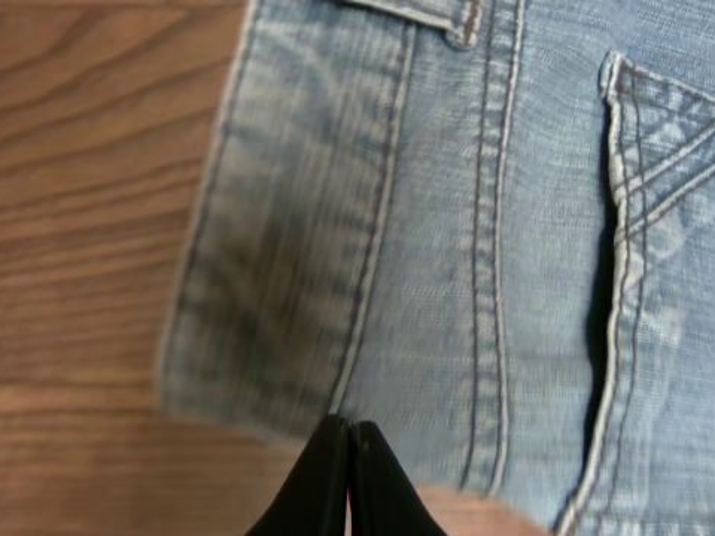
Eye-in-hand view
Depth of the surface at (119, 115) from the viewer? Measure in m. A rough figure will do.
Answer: 0.16
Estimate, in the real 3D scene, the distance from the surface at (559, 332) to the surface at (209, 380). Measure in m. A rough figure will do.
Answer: 0.13
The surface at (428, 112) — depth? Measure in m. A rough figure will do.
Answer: 0.17
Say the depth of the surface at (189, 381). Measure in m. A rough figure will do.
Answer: 0.17
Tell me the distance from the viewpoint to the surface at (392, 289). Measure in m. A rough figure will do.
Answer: 0.17
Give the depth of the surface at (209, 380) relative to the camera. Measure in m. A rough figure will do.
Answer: 0.17
